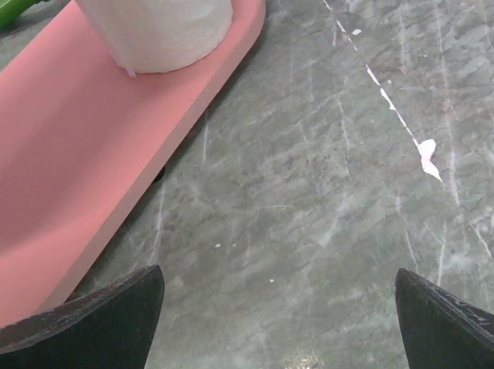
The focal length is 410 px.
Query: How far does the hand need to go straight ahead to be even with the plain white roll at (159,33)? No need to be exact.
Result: The forward distance from the fingertips along the gripper's axis to the plain white roll at (159,33) is 20 cm.
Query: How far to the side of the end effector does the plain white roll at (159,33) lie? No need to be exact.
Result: The left/right gap between the gripper fingers and the plain white roll at (159,33) measures 9 cm left.
